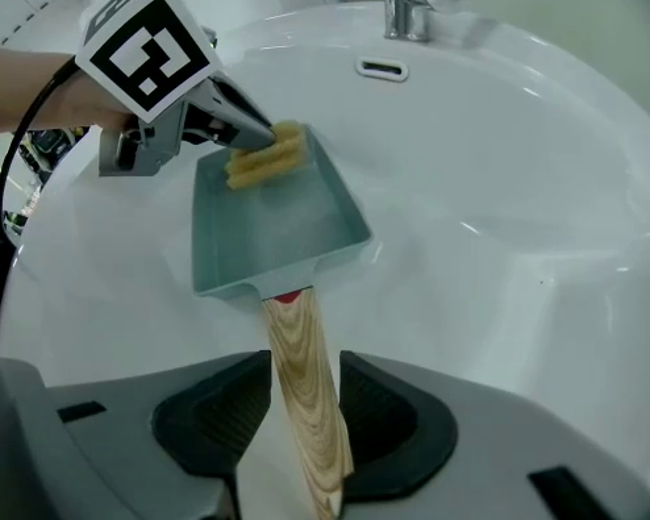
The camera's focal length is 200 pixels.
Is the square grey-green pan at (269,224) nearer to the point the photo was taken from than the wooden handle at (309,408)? Nope
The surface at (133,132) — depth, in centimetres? I'd say 9.6 cm.
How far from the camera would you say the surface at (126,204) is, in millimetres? Somewhere near 236 mm.
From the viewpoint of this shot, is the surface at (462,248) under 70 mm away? Nope
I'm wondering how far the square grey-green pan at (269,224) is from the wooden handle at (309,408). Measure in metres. Roughly 0.174 m in a straight line.
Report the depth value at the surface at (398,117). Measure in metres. Close to 0.165 m.
